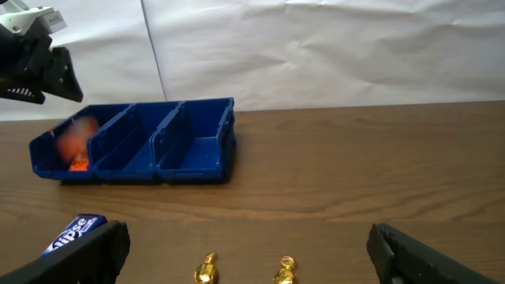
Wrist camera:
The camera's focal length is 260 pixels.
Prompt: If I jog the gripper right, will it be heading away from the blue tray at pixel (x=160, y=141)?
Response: yep

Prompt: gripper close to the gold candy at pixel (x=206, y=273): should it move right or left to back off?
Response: right

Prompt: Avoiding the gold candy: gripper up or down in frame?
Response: up

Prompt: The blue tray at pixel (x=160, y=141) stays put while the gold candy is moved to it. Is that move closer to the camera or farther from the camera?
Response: farther

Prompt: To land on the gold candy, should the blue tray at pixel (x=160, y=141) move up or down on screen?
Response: down

